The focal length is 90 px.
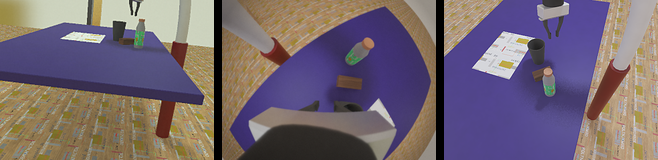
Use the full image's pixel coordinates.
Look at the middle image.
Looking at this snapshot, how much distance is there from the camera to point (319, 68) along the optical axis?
0.312 metres

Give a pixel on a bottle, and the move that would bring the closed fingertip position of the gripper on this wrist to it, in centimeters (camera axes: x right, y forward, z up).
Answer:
[359,51], offset (8.5, 5.5, 11.9)

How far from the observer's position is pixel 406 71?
1.178ft

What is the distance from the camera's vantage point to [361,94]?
0.318 m

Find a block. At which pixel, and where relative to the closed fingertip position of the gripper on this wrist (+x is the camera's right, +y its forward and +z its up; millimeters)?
(349,82), offset (72, 127, 35)

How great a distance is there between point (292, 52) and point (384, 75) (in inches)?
36.73

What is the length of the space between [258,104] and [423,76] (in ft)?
3.290

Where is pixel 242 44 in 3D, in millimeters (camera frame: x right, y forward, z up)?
(-1404, 849, 584)

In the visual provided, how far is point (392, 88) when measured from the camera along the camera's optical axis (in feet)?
1.106

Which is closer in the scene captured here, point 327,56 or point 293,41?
point 327,56

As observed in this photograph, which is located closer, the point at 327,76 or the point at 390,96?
the point at 327,76

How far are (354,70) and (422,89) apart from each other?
0.574 metres

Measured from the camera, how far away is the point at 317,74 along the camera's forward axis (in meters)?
0.309

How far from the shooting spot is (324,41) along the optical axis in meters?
0.324

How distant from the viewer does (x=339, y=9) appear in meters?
1.052

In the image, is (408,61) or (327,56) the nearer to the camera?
(327,56)

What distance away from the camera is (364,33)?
0.348 metres

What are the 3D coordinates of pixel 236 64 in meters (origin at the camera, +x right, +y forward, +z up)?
(-1.454, 0.813, 0.244)

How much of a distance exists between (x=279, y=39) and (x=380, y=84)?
1168 mm
